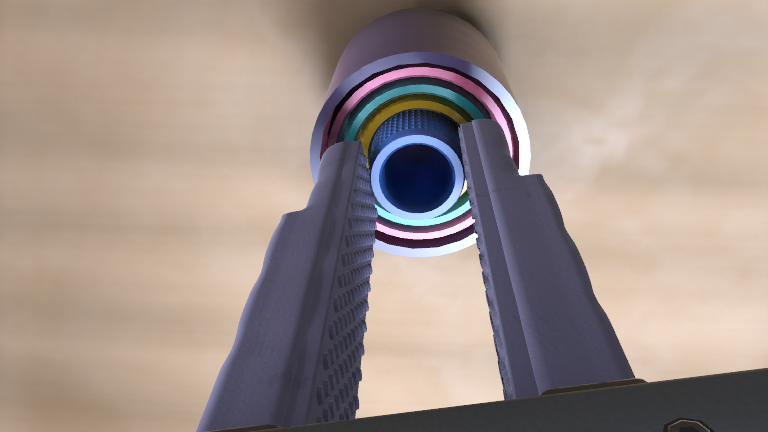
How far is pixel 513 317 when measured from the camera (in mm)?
111

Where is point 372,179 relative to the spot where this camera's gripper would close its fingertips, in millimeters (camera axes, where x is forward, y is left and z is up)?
(-5, 13, -3)

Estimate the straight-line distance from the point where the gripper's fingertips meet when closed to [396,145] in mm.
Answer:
13

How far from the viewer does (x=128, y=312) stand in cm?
32.7

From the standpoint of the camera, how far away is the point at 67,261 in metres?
0.316

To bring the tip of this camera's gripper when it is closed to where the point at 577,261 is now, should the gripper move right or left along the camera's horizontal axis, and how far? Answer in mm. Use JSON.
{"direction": "right", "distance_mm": 23}

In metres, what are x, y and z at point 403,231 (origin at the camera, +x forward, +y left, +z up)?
(0.229, -0.006, -0.005)

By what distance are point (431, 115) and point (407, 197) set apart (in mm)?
25

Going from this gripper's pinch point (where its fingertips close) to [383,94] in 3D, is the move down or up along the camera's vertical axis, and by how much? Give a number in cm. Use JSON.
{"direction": "up", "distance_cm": 2.2}

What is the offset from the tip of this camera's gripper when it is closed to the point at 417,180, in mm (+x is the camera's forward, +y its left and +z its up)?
(19, -1, -2)

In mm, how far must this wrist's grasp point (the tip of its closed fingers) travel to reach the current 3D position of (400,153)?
37

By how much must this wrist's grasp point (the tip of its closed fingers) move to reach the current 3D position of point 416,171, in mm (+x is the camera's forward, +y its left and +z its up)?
(25, -1, 1)

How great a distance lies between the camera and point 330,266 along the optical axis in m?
0.138

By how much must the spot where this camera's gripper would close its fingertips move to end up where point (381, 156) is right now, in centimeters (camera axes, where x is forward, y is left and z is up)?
(-0.8, 1.0, 0.3)

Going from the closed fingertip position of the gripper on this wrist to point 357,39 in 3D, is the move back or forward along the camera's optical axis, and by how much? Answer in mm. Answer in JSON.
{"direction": "forward", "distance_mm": 44}

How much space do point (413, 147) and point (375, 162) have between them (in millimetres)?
55

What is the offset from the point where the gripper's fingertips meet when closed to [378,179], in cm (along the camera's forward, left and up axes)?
(-0.5, 1.1, -0.3)

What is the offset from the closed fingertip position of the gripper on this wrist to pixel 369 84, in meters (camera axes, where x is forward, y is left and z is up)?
(0.001, 0.014, 0.025)

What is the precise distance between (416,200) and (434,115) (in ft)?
0.085

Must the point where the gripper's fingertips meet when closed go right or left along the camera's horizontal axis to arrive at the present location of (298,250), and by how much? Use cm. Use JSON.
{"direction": "left", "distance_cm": 2.7}
